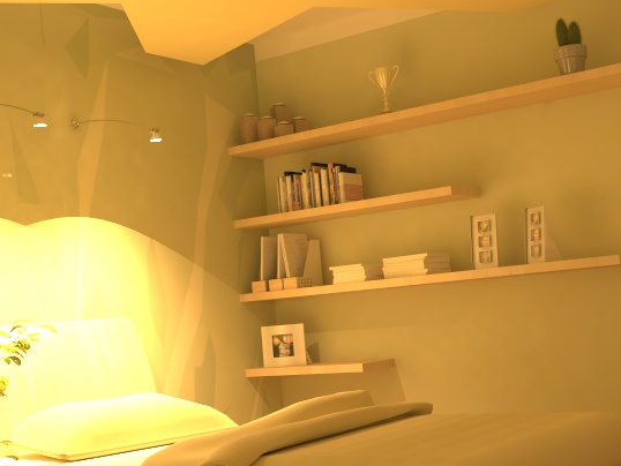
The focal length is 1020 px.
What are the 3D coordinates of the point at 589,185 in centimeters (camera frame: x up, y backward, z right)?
(22, -468, 128)

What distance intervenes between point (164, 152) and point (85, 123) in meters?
0.52

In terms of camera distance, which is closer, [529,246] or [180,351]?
[529,246]

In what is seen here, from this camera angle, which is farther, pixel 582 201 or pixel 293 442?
pixel 582 201

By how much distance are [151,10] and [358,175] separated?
150 cm

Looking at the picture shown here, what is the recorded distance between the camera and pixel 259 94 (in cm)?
583

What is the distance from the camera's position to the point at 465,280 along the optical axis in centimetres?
497

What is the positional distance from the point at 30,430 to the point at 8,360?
346 mm

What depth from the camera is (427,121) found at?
16.6ft

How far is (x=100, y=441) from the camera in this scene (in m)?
3.71

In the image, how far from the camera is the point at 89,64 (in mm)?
4821

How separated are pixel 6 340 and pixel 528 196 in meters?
2.45

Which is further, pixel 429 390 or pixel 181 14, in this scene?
pixel 429 390

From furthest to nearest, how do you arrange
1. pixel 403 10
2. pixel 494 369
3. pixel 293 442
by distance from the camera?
pixel 403 10
pixel 494 369
pixel 293 442

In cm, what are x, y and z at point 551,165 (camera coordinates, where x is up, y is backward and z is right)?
(32, -479, 113)

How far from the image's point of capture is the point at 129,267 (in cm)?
488

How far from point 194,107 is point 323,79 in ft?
2.40

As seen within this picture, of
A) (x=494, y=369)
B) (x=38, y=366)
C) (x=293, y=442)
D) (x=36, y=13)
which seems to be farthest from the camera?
(x=494, y=369)

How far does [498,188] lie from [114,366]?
6.52 feet

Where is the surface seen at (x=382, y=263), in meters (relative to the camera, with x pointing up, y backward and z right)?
(-0.16, -5.24, 0.37)

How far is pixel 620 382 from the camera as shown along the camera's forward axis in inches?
180

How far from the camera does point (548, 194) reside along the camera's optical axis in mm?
4790

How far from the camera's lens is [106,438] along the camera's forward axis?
12.2ft
